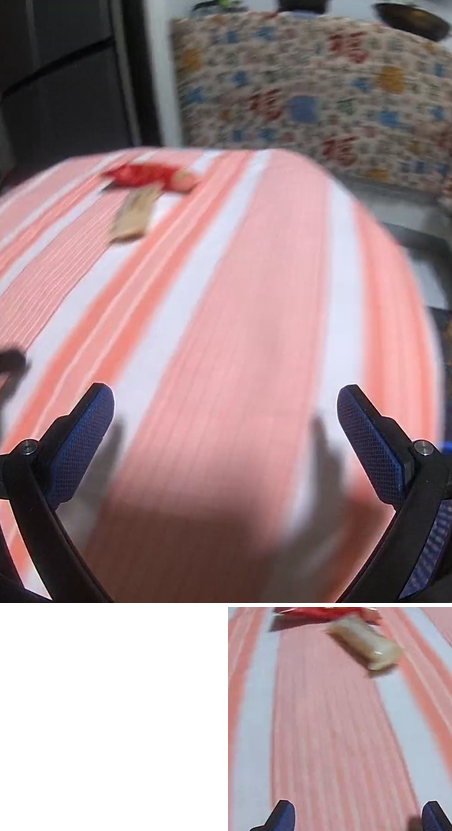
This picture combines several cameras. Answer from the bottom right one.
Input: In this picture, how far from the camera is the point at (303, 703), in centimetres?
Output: Approx. 18.4 centimetres.
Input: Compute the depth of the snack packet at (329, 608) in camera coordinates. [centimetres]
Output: Approx. 26.1 centimetres.
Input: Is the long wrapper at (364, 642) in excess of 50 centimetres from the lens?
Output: No.
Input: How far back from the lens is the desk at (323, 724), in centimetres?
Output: Approx. 17.0 centimetres.
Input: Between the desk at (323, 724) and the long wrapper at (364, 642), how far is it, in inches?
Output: Approx. 3.7 inches.
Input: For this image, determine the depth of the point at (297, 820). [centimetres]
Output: Approx. 12.3 centimetres.
